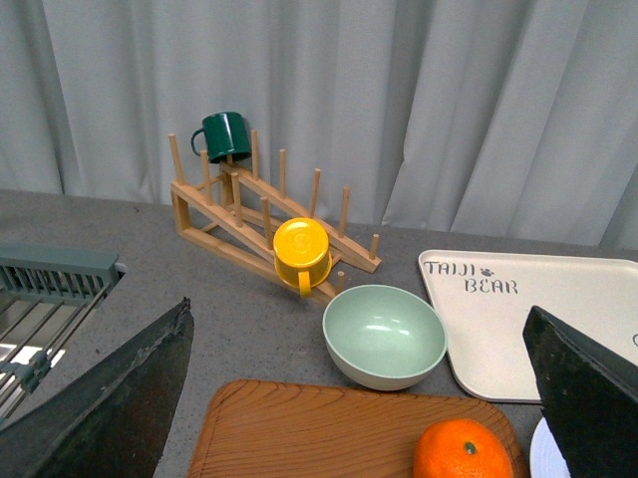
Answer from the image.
**Tell me which of the spot at pixel (329, 277) and the spot at pixel (36, 183) is more distant from the lens.**
the spot at pixel (36, 183)

**What's the distance from my viewpoint to the spot at pixel (187, 287)?**
21.9 inches

**i need the depth for the spot at pixel (182, 284)**
22.1 inches

**please estimate depth for the spot at pixel (459, 459)**
11.7 inches

**Which lies at a shorter distance from the camera: the spot at pixel (92, 421) or the spot at pixel (194, 100)?**
the spot at pixel (92, 421)

